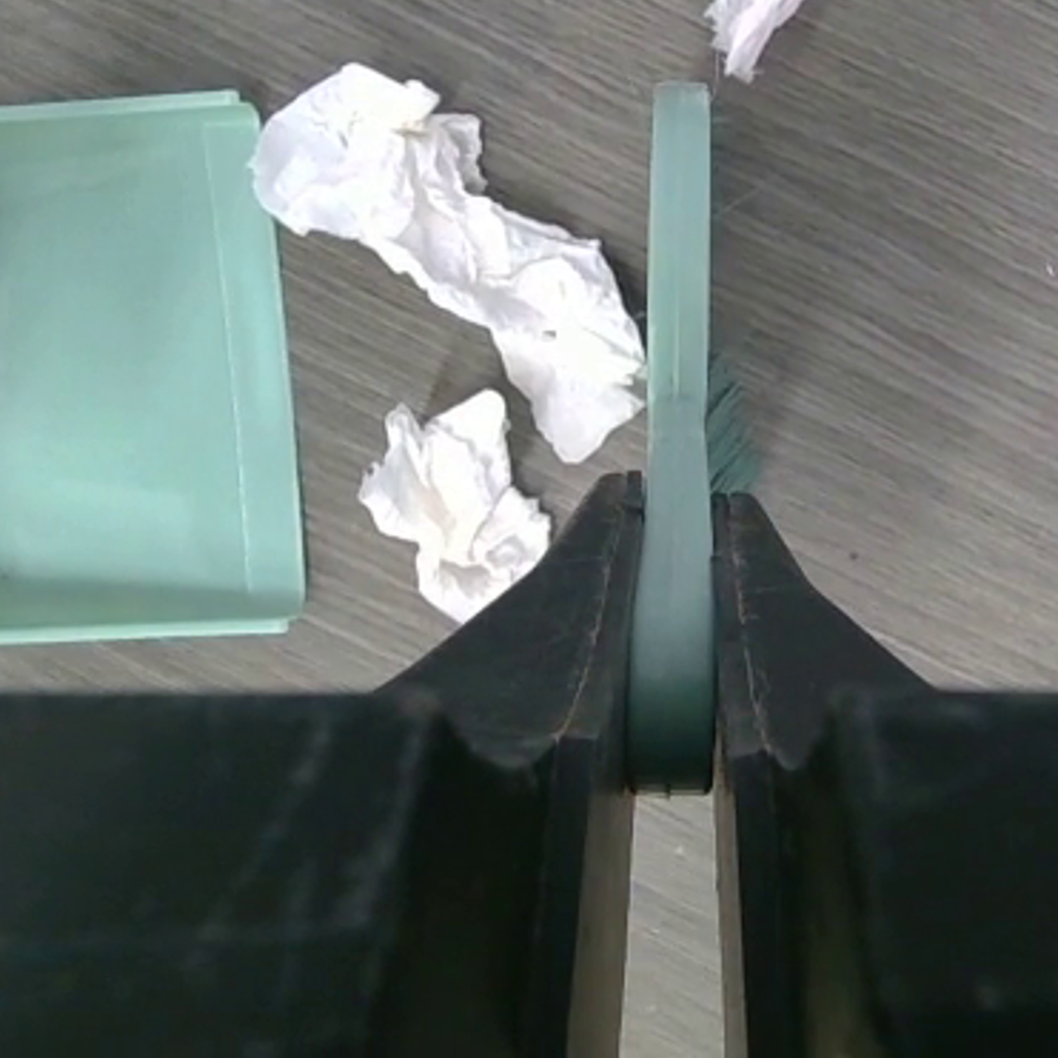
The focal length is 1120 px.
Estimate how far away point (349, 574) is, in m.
0.307
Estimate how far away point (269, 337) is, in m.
0.299
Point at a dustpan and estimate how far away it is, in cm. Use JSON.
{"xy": [38, 409], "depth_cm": 30.4}
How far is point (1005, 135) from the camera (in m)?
0.276
